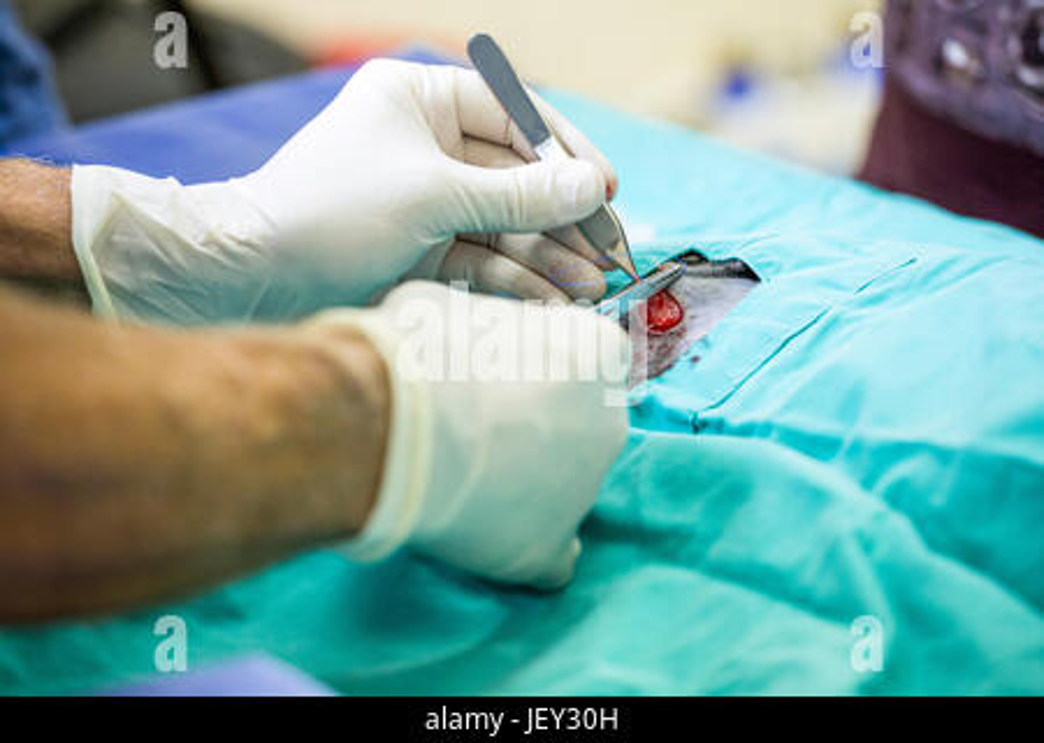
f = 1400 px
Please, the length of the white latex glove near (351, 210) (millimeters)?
238mm
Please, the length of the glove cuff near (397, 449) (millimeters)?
75mm
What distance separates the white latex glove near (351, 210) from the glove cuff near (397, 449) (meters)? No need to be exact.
0.16m
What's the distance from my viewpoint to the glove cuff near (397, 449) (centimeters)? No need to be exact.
47cm
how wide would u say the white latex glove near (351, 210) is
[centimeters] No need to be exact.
9cm
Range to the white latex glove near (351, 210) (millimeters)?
601mm
